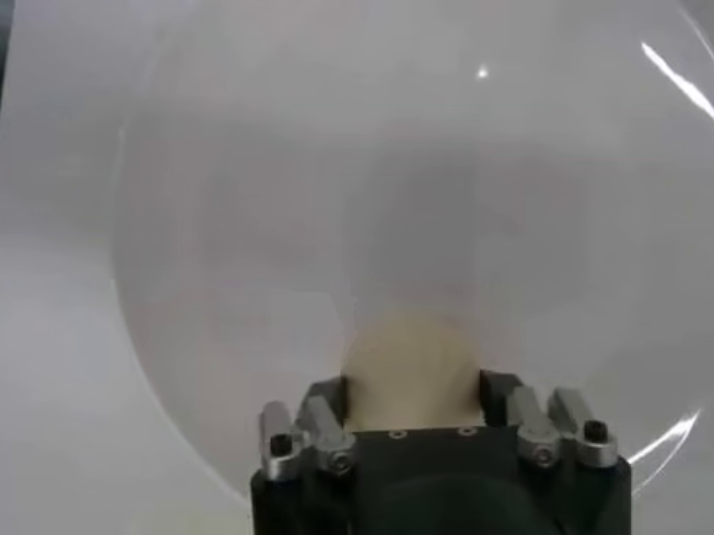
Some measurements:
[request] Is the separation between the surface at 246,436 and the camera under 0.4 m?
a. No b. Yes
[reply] b
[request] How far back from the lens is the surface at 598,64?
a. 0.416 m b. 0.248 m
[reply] b
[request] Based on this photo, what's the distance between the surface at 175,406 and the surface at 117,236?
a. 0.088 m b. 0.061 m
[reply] a
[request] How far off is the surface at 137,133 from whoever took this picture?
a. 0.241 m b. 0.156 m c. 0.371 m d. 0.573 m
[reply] a
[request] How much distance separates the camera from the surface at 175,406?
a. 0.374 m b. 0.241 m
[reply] b
